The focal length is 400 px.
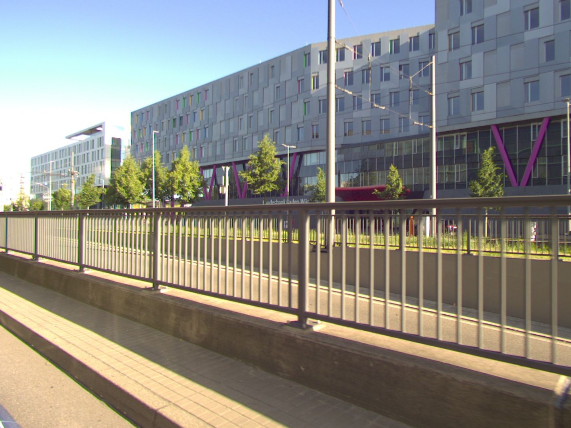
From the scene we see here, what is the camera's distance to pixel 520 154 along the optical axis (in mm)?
41266

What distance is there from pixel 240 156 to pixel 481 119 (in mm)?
41937

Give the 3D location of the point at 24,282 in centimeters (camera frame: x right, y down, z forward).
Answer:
(-513, 131, 813)

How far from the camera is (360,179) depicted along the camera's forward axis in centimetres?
6212

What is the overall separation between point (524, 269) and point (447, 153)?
41259 mm

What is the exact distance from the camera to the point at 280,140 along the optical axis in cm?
6533

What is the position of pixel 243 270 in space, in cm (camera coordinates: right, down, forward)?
(-155, 204, 1487)

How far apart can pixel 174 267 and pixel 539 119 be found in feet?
133

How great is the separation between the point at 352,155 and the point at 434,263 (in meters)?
47.5

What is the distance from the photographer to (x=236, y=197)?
252 feet

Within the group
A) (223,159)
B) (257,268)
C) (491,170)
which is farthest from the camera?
(223,159)

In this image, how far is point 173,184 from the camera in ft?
209

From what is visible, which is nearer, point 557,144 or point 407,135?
point 557,144

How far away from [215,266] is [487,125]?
38.5 m

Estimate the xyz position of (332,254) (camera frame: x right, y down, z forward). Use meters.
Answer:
(1.54, 1.27, 12.97)

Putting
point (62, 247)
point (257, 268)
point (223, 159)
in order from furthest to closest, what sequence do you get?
point (223, 159)
point (257, 268)
point (62, 247)

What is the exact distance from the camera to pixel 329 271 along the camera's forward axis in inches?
506

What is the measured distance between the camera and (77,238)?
6805 mm

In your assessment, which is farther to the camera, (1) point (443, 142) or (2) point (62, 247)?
(1) point (443, 142)

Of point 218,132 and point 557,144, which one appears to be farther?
point 218,132

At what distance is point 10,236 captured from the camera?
976 cm

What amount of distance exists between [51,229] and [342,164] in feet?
172

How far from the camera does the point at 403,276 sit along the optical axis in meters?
11.0
